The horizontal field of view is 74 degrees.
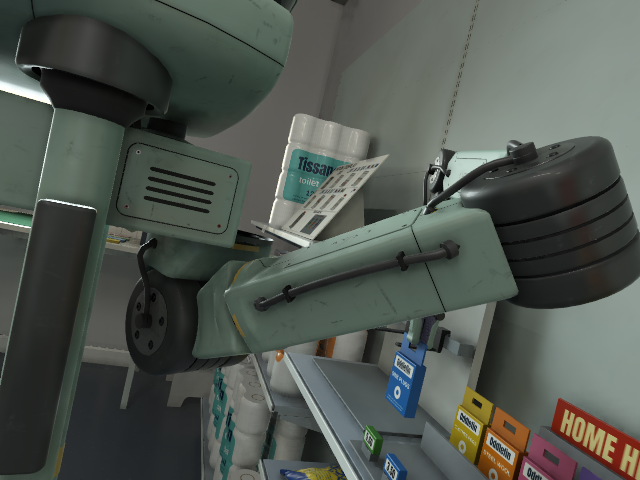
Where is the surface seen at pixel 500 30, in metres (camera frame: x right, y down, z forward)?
(0.420, -0.488, 0.987)

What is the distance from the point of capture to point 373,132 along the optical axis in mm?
1628

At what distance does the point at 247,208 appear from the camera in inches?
109.35

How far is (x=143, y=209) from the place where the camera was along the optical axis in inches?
13.49

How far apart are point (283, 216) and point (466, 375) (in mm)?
904

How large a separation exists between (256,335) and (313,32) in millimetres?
2825

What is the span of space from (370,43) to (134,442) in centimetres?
218.2

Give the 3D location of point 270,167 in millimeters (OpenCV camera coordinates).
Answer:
(-326, -478, 2795)

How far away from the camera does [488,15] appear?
3.437 feet

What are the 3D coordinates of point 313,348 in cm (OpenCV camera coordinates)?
(-1.7, 29.1, 113.7)

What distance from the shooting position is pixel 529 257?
26.0 cm

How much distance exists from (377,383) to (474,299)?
2.379 ft

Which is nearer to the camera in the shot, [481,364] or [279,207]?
[481,364]

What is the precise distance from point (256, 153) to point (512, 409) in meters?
2.331

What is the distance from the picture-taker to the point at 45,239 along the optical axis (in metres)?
0.252

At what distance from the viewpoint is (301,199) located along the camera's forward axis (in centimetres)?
152.7

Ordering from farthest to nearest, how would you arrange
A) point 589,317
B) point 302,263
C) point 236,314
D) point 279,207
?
point 279,207 > point 589,317 > point 236,314 > point 302,263

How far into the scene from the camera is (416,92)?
1.344m

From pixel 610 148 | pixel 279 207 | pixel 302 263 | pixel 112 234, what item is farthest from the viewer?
pixel 112 234

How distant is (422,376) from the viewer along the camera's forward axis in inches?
24.41

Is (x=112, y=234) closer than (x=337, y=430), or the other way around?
(x=337, y=430)

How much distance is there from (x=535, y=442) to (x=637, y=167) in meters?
0.409

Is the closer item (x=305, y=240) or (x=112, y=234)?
(x=305, y=240)
